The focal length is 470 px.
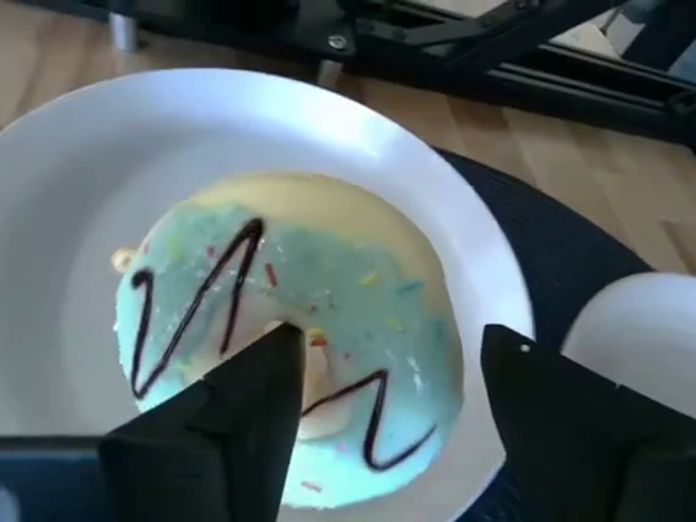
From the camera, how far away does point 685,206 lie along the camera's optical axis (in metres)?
0.303

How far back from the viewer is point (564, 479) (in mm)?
73

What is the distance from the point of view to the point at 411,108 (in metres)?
0.275

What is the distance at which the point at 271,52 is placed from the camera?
24.3cm

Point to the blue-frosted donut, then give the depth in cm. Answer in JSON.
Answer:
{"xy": [280, 313], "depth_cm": 10.3}

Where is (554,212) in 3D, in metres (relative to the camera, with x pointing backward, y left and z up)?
(-0.247, -0.110, 0.026)

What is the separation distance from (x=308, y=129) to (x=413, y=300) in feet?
0.413

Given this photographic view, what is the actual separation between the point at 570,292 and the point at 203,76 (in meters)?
0.185

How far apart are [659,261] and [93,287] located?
0.278 meters

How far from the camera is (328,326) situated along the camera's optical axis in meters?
0.103

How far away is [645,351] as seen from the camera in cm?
19.6

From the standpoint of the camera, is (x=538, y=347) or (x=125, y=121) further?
(x=125, y=121)

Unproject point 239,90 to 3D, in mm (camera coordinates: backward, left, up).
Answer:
(-194, 44, 70)

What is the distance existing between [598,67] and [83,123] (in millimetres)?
330

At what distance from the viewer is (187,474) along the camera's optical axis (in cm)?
4.5

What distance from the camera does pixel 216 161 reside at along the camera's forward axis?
0.192 metres

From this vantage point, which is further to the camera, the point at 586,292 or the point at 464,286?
the point at 586,292

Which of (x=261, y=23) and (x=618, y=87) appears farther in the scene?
(x=618, y=87)
